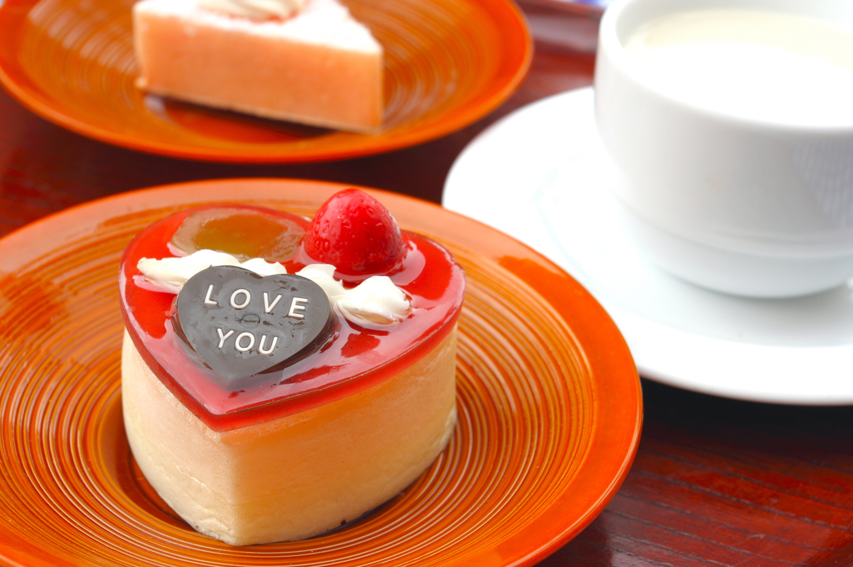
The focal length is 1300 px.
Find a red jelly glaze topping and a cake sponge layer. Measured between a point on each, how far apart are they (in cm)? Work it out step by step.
Red jelly glaze topping: at (308, 374), depth ≈ 27.6 cm
Cake sponge layer: at (290, 453), depth ≈ 28.3 cm
Gap in the image plane ≈ 1.8 cm
Depth gap = 28.3 − 27.6 = 0.7 cm
Distance = √(gap in the image plane² + depth gap²) = √(1.8² + 0.7²) = 1.9 cm
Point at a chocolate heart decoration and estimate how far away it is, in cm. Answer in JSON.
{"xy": [251, 319], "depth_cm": 28.1}
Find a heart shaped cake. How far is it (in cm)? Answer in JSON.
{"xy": [286, 363], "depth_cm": 27.5}
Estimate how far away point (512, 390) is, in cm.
32.6
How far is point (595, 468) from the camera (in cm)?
28.3
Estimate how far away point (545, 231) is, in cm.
39.3
